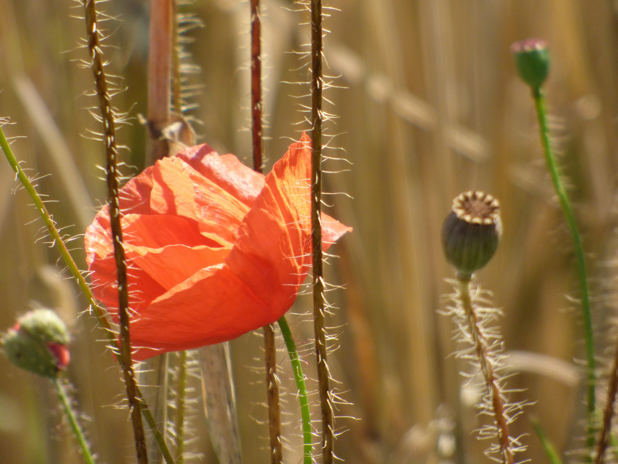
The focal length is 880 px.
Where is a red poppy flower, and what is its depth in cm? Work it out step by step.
Location: (207, 247)
Edge pixels: (104, 302), (307, 193)
Apparent span = sqrt((307 - 104)^2 + (302 - 193)^2) = 230 px
True span: about 4.5 cm
Distance from the camera = focal length * true span / apparent span = 880 * 4.5 / 230 = 17.2 cm
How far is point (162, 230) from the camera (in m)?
0.179
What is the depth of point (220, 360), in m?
0.212
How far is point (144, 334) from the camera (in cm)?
16.4
